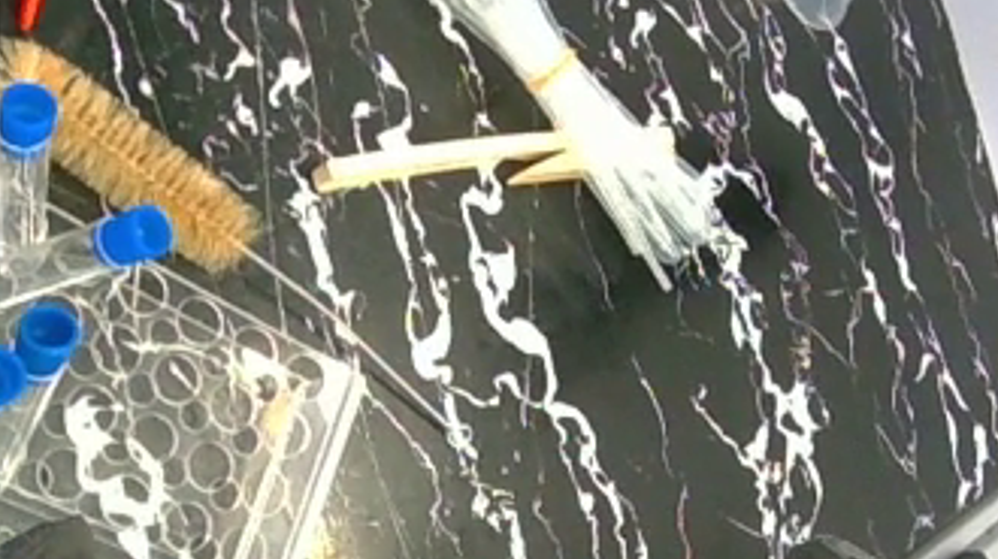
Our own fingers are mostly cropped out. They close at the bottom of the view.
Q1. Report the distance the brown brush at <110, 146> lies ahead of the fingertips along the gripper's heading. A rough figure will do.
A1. 20 centimetres

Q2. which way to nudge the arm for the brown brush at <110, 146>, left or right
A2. Left

